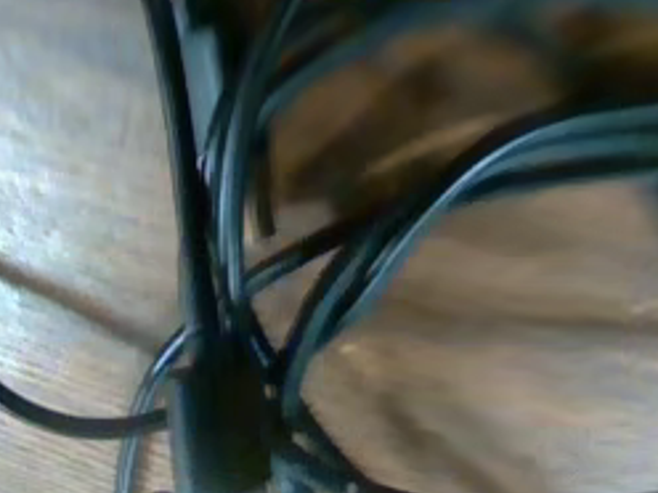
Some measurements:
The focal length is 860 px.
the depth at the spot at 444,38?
11.0 cm
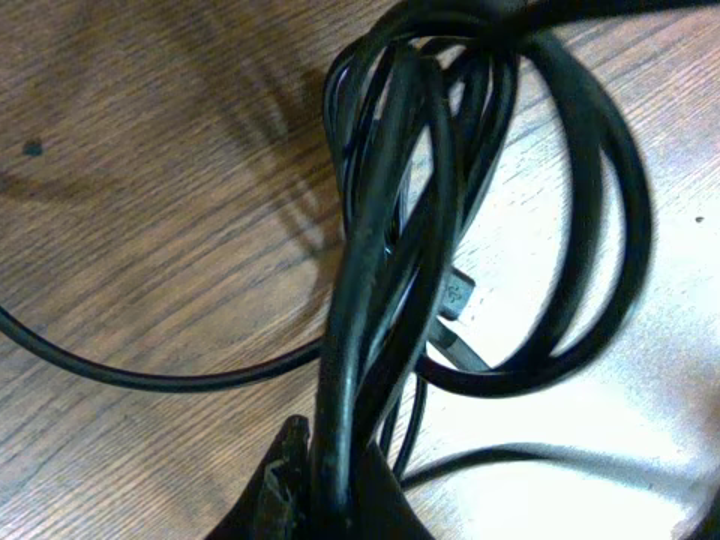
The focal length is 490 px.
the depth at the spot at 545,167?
18.8 cm
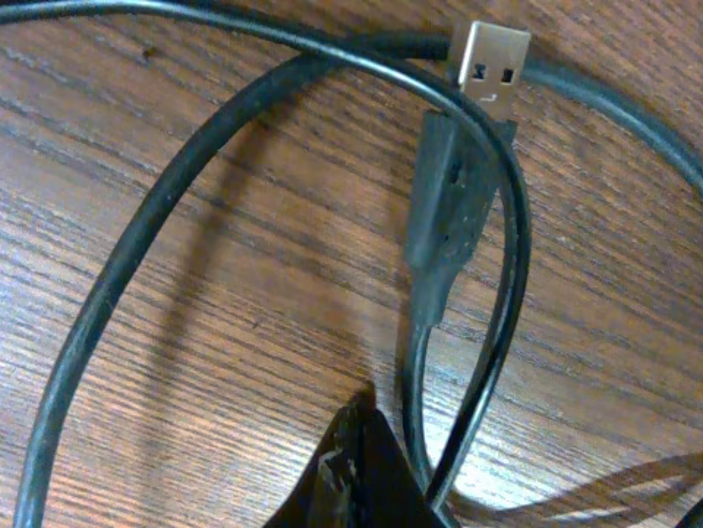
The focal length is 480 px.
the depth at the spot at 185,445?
9.5 cm
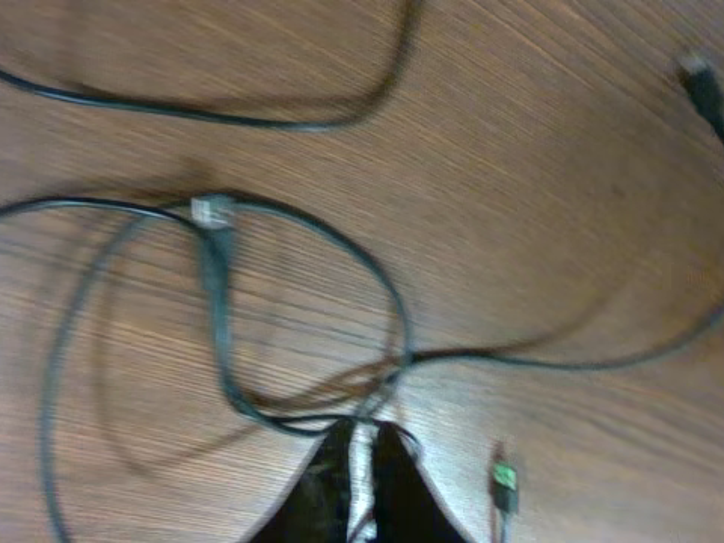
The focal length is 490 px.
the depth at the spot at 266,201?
20.3 cm
